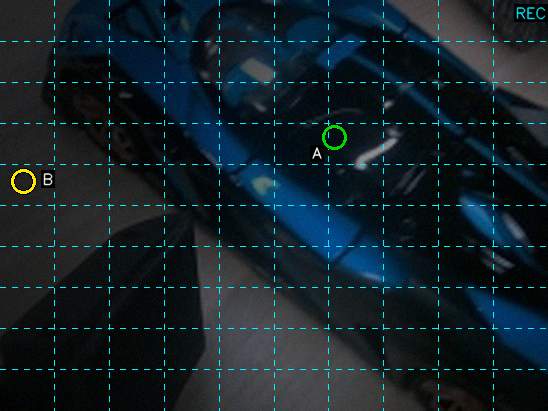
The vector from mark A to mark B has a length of 2.8 inches.
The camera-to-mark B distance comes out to 5.3 inches.
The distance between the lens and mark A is 4.0 inches.
